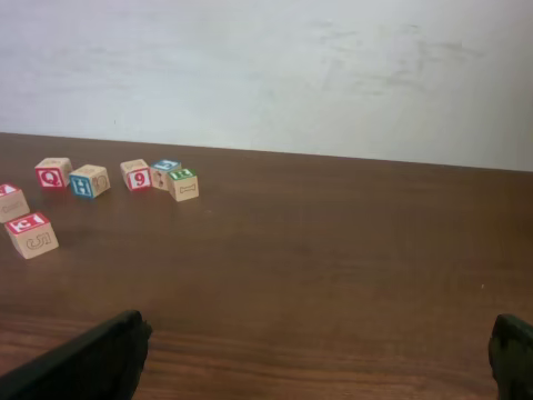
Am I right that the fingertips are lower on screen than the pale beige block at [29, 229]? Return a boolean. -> True
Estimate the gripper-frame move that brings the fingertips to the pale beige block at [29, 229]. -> Left by 11.1 inches; down by 3.9 inches; forward by 9.0 inches
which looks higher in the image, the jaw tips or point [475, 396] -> The jaw tips
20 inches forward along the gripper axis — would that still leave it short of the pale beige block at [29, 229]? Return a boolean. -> False
